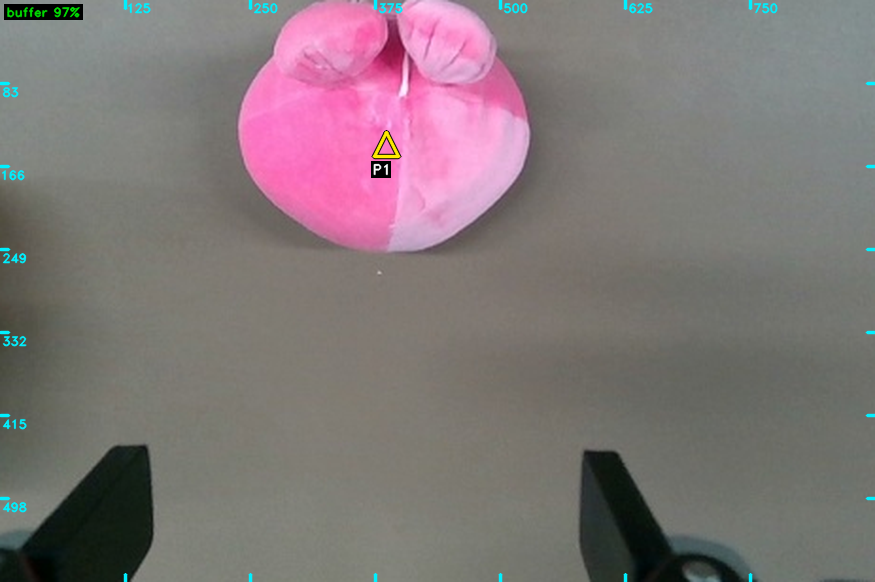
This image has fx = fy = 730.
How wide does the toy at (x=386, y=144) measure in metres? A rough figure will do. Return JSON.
{"answer_m": 0.18}

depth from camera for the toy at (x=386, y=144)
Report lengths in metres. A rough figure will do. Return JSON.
{"answer_m": 0.41}

